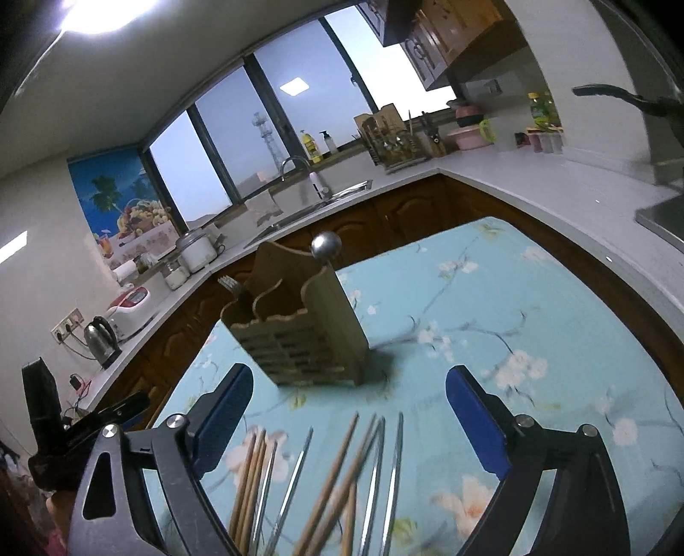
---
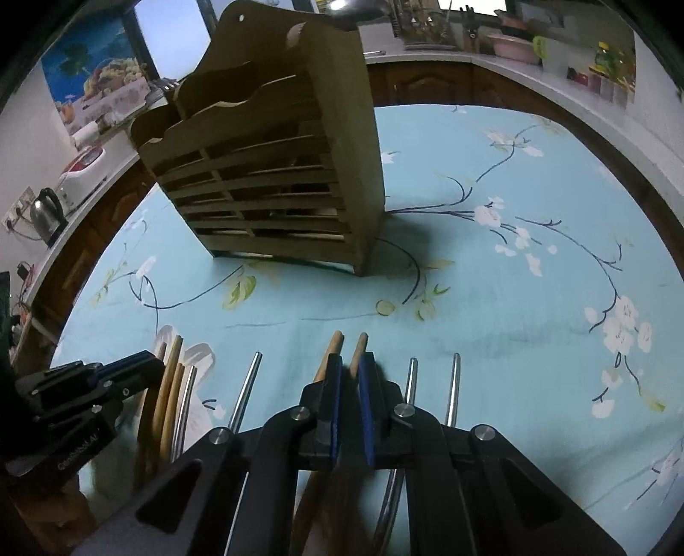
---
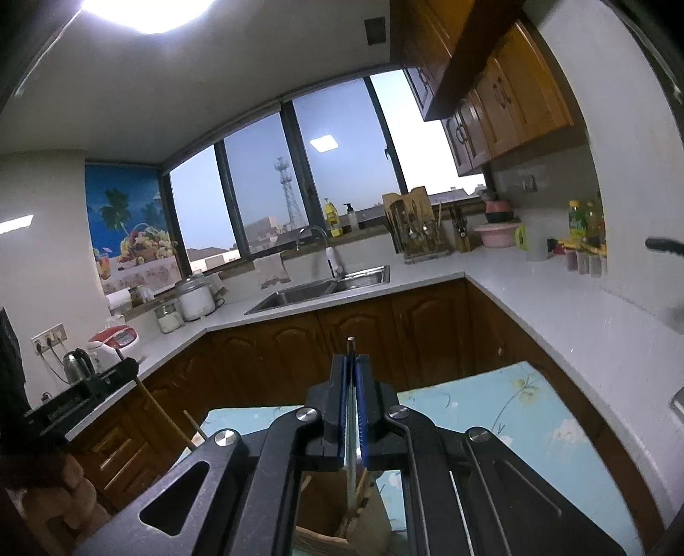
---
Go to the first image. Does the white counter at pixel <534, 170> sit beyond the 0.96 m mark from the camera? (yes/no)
No.
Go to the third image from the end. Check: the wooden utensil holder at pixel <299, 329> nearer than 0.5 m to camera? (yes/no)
Yes.
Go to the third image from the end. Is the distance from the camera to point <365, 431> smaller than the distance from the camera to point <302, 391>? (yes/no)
Yes.
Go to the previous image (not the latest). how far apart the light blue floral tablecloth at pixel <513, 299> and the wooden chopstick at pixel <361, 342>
Approximately 0.088 m.
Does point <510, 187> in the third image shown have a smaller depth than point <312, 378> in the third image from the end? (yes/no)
No.
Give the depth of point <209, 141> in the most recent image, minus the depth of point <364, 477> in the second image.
1.628 m.
